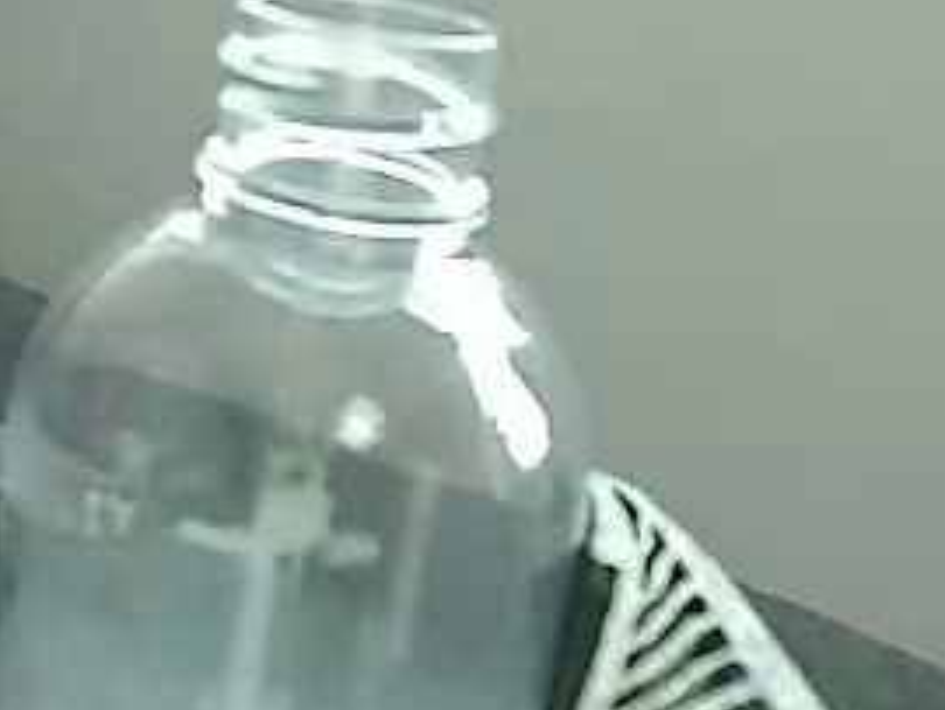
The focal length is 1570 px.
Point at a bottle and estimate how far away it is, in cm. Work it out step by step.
Pixel: (292, 484)
Edges: (3, 504), (569, 574)
Size in pixels = sqrt((569 - 3)**2 + (574 - 504)**2) = 570 px
Physical size ~ 4.4 cm
Distance from the camera = focal length * physical size / size in pixels = 1570 * 4.4 / 570 = 12.1 cm
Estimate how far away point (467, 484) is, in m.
0.115
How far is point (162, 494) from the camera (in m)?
0.116
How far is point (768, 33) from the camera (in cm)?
44.8
